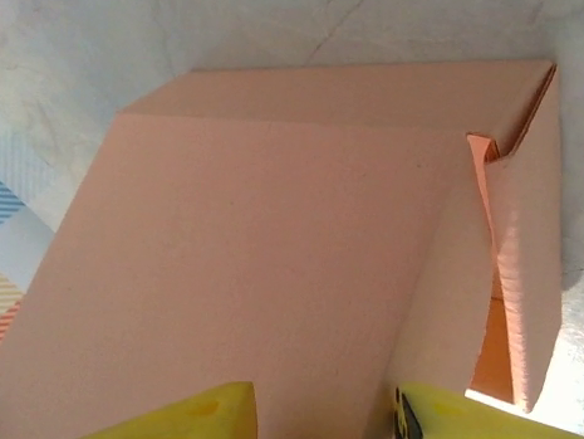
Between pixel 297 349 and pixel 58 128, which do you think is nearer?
pixel 297 349

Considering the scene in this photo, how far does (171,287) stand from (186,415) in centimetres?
6.5

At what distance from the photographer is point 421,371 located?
0.106 metres

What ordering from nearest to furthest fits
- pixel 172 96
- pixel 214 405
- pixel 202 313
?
1. pixel 214 405
2. pixel 202 313
3. pixel 172 96

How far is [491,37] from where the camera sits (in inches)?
4.84

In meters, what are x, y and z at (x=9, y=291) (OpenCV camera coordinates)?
(-0.369, 0.094, 0.659)

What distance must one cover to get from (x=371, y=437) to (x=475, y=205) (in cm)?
5.5

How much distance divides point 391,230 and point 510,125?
1.39 inches

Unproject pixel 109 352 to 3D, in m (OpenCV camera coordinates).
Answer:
(-0.053, 0.039, 0.145)

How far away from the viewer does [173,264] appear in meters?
0.141

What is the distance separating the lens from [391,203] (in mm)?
108

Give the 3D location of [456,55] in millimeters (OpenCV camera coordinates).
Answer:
(45, -45, 133)

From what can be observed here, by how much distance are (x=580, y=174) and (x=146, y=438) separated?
128mm

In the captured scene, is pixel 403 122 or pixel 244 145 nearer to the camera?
pixel 403 122

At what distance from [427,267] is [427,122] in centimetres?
3.5

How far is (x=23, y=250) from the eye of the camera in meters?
0.673

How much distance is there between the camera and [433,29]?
13.1cm

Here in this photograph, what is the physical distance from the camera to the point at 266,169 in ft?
0.437

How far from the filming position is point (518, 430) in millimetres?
69

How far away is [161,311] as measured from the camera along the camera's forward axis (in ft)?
0.452

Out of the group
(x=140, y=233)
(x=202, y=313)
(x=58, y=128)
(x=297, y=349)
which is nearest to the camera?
(x=297, y=349)

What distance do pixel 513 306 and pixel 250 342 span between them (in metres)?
0.072

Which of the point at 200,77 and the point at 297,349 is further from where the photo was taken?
the point at 200,77
